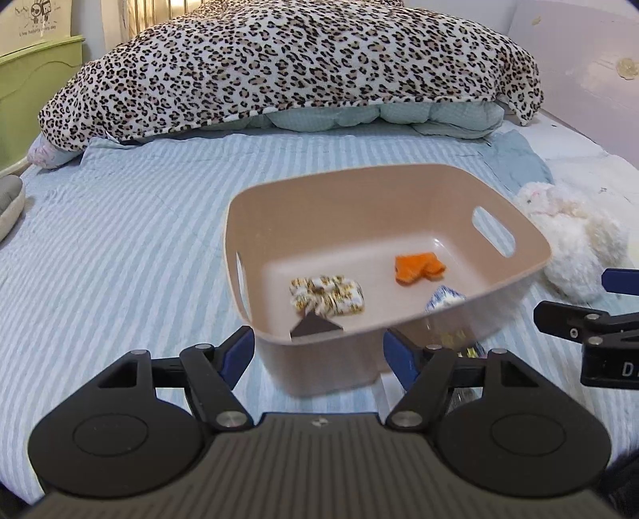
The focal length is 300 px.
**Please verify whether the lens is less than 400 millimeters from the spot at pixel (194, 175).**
Nope

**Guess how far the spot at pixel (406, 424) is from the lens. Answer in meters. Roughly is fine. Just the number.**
0.06

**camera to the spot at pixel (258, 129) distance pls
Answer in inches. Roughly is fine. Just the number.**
29

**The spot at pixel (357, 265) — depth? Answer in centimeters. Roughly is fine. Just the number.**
38

